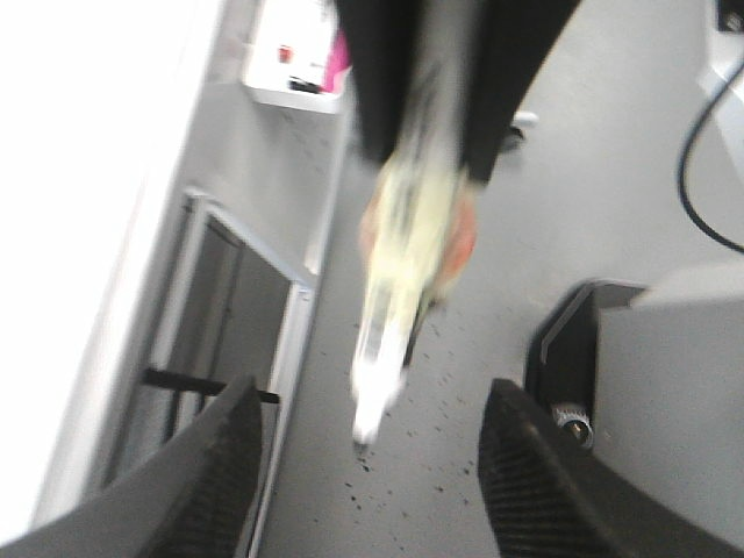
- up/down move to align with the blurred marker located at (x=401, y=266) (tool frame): Up 2.6 cm.
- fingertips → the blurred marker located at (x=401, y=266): 3.2 cm.
